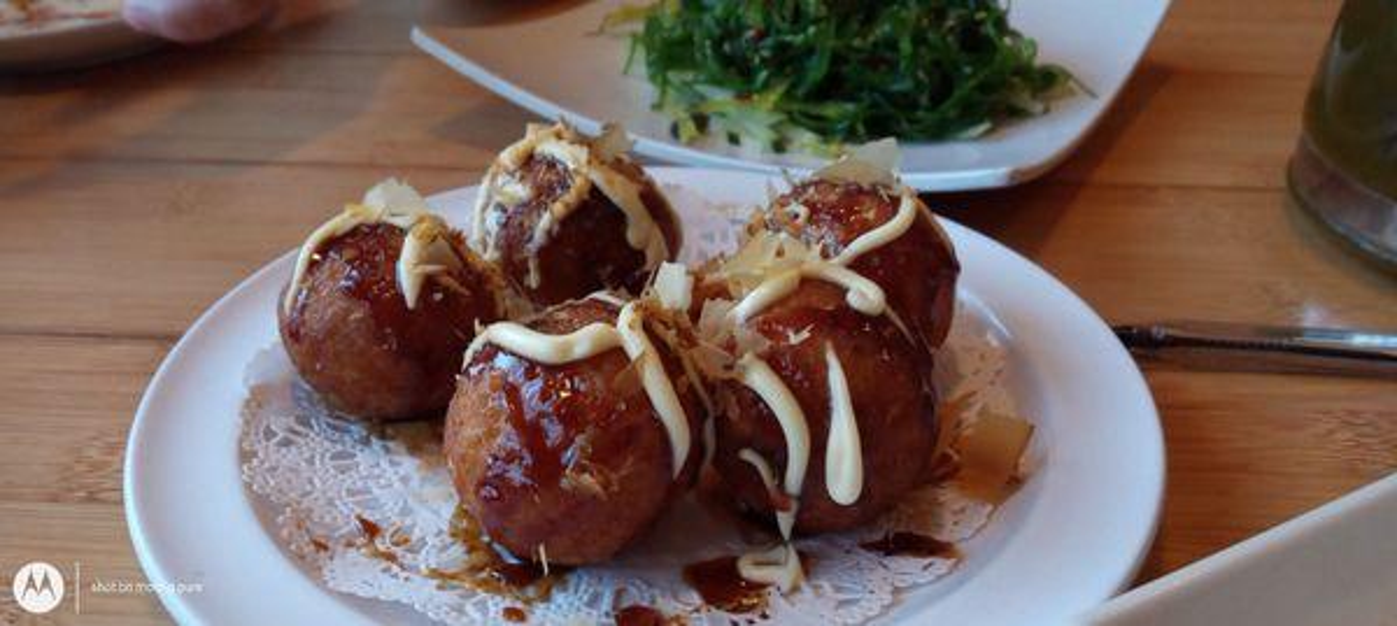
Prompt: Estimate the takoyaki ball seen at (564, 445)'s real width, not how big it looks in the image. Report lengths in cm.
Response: About 4.2 cm.

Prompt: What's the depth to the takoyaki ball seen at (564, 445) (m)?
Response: Its depth is about 0.307 m.

